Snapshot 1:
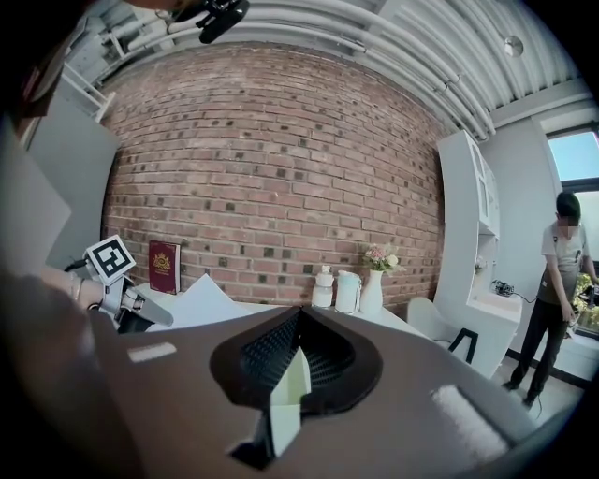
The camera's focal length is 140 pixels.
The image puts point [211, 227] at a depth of 534 mm.
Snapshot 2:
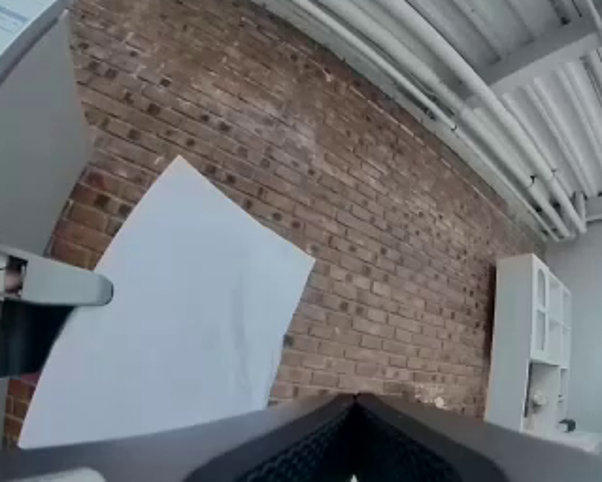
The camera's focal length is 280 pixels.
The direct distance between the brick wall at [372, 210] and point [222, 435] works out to 1258 mm.
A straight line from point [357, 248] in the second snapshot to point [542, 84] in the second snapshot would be 1659 mm long.
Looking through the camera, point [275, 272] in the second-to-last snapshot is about 593 mm away.
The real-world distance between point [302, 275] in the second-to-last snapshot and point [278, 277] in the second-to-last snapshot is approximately 108 mm.
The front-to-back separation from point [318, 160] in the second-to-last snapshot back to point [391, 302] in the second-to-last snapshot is 116 mm.
